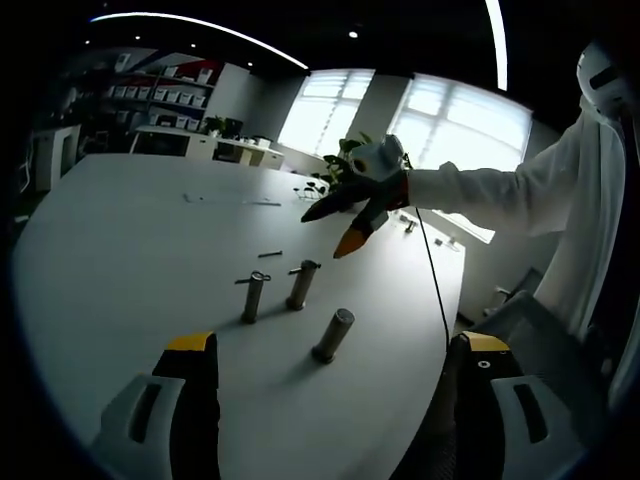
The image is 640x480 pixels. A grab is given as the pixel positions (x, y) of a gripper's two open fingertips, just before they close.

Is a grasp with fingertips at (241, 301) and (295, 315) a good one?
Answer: No

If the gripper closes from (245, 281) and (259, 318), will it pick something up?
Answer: Yes

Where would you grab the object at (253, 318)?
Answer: [[246, 286], [258, 312]]

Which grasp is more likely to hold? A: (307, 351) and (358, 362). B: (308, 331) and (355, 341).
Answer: B

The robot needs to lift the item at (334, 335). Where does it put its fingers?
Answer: [[306, 336], [355, 335]]

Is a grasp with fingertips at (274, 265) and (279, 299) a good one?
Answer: No

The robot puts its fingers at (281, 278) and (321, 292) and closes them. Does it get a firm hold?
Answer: Yes

